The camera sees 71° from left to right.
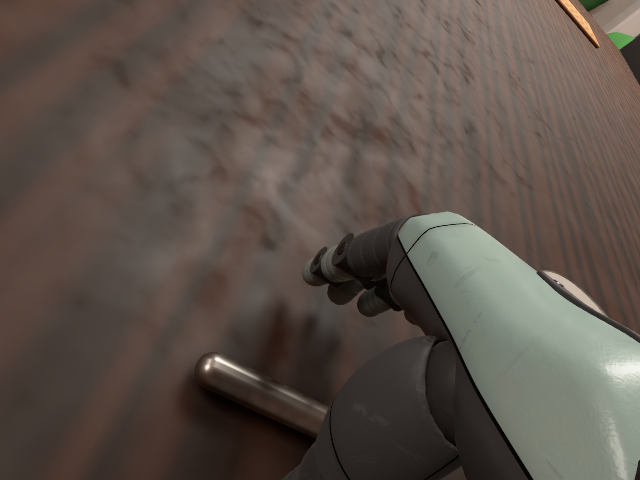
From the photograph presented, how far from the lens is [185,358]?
18.4cm

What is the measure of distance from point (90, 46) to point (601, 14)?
5.88 m

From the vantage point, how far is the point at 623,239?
673 millimetres

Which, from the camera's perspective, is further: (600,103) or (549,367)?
(600,103)

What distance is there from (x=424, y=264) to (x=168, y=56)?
0.716ft

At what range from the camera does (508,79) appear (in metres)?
0.71

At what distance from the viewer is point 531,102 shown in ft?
2.39

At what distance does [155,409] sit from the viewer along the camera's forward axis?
0.550 feet

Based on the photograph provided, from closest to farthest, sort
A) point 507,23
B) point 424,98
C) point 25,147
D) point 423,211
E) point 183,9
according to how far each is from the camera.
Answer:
point 25,147, point 183,9, point 423,211, point 424,98, point 507,23

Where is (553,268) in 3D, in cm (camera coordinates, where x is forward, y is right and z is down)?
(45.9, 24.0, 2.9)

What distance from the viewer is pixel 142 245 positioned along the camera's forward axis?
196 mm

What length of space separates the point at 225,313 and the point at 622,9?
19.539 ft

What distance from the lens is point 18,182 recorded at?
17.7 centimetres

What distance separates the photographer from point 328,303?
9.70 inches

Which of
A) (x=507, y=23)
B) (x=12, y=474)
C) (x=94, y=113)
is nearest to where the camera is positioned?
(x=12, y=474)

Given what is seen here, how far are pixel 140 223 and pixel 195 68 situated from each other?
0.12 m

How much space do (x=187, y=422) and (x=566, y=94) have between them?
1.02 m

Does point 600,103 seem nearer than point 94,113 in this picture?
No

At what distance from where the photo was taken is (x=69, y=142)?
19.8cm

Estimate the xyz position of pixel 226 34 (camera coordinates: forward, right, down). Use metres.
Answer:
(0.308, -0.064, -0.141)

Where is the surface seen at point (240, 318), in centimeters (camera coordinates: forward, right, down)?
(20.8, -3.7, 3.7)

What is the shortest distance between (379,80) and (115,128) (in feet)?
0.90

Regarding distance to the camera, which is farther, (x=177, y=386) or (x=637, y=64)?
(x=637, y=64)
